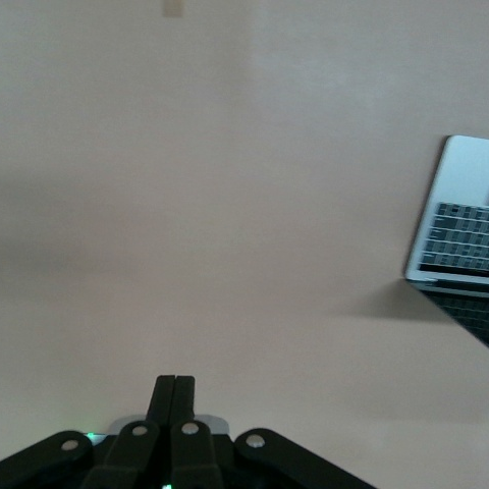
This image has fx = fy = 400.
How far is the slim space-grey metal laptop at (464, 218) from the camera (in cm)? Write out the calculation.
Actual span ≈ 25.3 cm
Opposite edges: (464, 137), (464, 326)
Span in pixels = 326 - 137 = 189 px
Depth = focal length * actual span / span in pixels = 400 * 25.3 / 189 = 53.5 cm
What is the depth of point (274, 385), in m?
0.64
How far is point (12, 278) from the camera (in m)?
0.56
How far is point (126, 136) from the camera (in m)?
0.50
